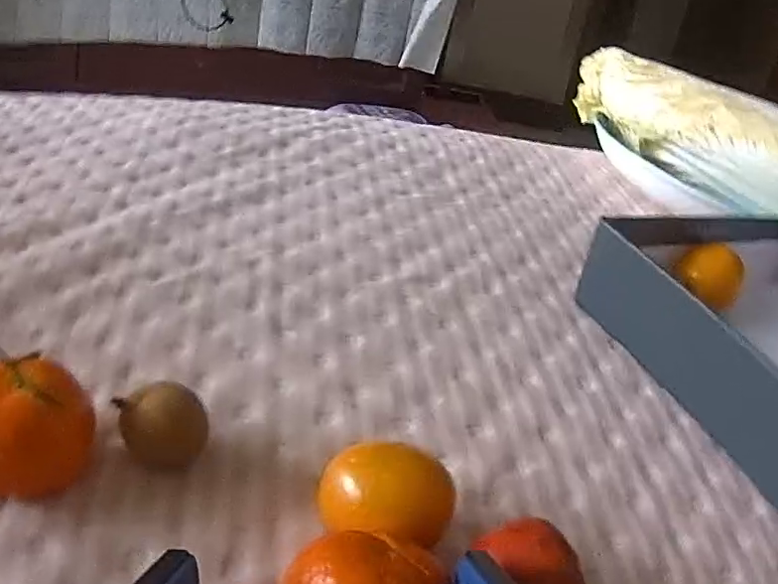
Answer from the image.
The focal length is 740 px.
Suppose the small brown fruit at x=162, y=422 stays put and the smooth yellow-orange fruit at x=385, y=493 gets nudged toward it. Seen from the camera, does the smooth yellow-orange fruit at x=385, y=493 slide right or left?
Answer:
left
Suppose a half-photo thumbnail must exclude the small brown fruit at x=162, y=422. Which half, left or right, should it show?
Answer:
right
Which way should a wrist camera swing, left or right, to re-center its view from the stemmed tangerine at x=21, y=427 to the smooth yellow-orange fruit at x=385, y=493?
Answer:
right
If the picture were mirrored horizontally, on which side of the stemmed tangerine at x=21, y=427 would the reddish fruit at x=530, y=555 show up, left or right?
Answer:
left
